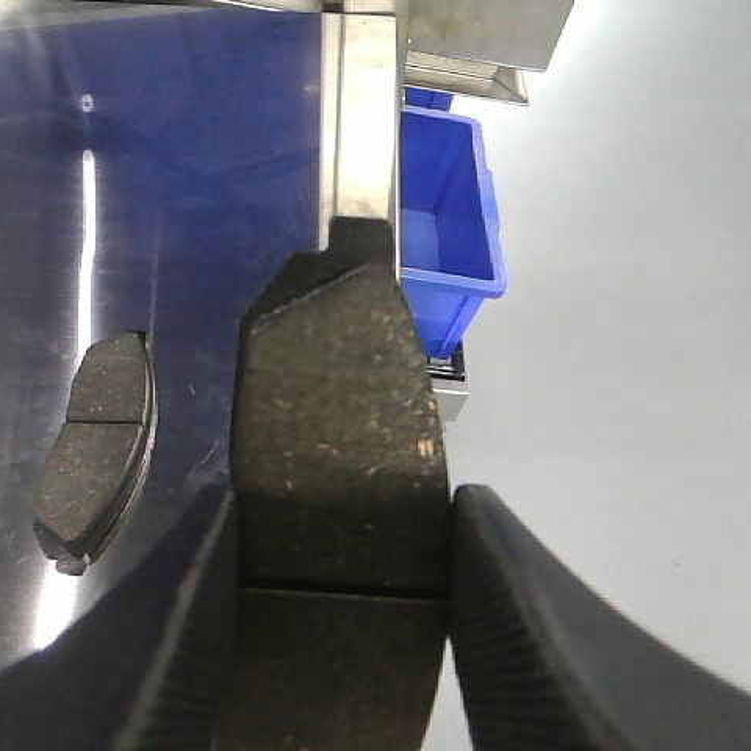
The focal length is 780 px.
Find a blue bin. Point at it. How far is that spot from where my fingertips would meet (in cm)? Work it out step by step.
Where the fingertips would meet: at (348, 541), depth: about 12.0 cm
Blue bin: at (451, 251), depth: about 123.6 cm
Forward = object depth - fingertip depth = 123.6 - 12.0 = 111.6 cm
Right of the fingertips: about 16.3 cm
Down from the fingertips: about -18.1 cm
Distance = sqrt(forward^2 + right^2 + down^2) = sqrt(111.6^2 + 16.3^2 + (-18.1)^2) = 114.2 cm
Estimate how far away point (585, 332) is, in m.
1.39
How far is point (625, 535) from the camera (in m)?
1.18
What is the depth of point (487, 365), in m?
1.34
